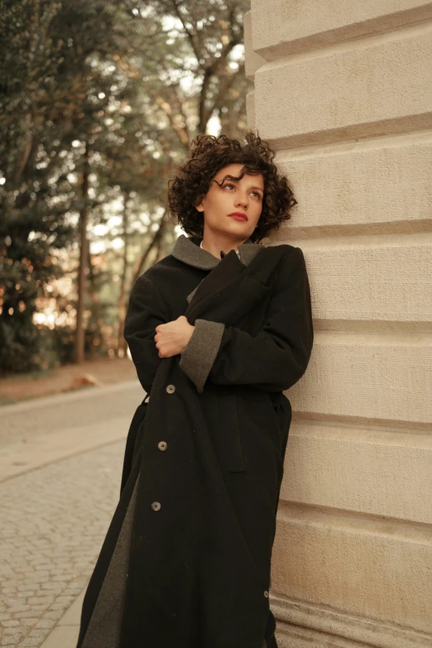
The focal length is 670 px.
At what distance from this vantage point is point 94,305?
71.1 feet

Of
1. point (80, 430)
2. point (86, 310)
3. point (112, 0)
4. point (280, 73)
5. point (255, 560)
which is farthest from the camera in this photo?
point (86, 310)

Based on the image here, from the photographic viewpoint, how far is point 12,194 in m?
14.1

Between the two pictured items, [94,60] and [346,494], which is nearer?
[346,494]

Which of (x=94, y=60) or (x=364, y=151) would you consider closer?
(x=364, y=151)

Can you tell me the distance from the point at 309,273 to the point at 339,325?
241mm

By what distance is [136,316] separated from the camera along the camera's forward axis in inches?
97.7

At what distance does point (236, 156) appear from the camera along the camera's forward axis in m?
2.62

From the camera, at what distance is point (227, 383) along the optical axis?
7.57 feet

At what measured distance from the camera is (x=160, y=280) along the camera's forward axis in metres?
2.58

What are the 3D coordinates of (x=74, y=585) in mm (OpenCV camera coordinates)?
(-841, 1550, 3990)

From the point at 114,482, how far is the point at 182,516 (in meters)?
4.40

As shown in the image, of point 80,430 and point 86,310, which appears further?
point 86,310

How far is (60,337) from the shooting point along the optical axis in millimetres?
20156

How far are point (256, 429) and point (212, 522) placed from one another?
1.17 ft

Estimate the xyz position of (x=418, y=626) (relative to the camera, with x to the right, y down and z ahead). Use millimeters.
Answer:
(754, 1128, 2508)

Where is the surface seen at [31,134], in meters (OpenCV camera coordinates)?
(-3.68, -3.77, 13.38)

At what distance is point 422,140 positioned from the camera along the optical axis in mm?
2482

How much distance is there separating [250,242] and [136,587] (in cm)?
138

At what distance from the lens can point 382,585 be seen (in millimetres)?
2574

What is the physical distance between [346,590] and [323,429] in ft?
2.08

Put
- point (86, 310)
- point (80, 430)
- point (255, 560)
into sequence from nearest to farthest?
point (255, 560) → point (80, 430) → point (86, 310)

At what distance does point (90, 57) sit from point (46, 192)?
3.17m
